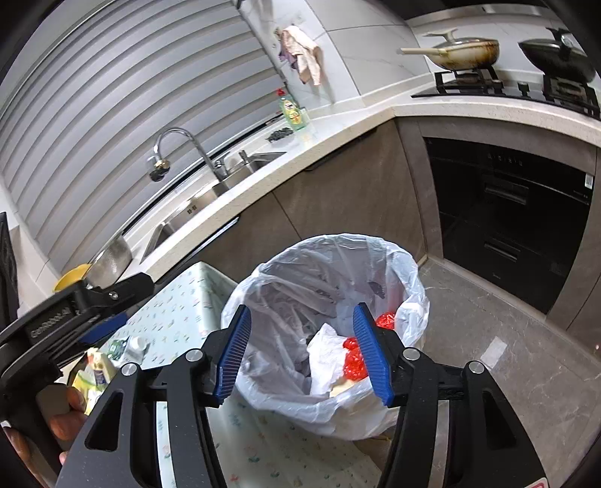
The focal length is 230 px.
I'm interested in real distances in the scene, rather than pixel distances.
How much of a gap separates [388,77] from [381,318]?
96.1 centimetres

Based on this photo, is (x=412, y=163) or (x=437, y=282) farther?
(x=437, y=282)

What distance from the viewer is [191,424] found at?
46mm

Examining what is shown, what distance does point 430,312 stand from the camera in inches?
34.83

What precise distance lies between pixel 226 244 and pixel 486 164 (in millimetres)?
784

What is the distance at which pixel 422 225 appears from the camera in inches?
37.14

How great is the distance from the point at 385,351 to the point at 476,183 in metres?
0.756

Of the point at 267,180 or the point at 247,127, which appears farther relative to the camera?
the point at 247,127

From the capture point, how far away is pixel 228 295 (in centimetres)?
51.4

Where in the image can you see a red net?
(353, 360)

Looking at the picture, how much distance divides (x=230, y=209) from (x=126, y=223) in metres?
0.799

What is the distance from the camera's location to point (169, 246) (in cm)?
53.7

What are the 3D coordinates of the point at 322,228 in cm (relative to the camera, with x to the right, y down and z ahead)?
(6.2, -7.4, 71.2)

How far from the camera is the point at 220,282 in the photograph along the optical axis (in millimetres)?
535

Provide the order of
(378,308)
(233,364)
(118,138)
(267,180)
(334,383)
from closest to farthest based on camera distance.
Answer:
(233,364), (334,383), (378,308), (267,180), (118,138)

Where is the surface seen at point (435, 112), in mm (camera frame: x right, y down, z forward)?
(388, -406, 506)

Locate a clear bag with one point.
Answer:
[413,285]

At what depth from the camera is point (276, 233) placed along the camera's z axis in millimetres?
650

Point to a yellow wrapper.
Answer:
(94, 369)

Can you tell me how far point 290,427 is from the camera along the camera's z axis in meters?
0.266

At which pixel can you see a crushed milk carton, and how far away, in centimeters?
[130, 347], 32.5 centimeters
